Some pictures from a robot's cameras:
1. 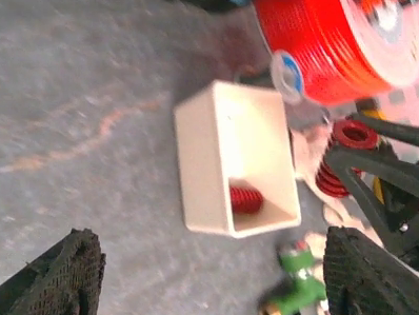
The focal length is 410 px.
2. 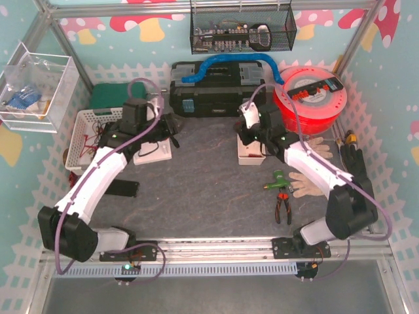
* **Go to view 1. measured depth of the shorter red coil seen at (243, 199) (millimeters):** 456
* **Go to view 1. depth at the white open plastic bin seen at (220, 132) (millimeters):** 386
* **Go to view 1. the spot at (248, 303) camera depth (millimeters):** 471
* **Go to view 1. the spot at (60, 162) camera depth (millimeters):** 350
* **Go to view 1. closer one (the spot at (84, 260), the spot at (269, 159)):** spot at (84, 260)
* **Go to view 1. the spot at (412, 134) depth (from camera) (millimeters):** 269
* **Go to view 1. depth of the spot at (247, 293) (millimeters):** 472
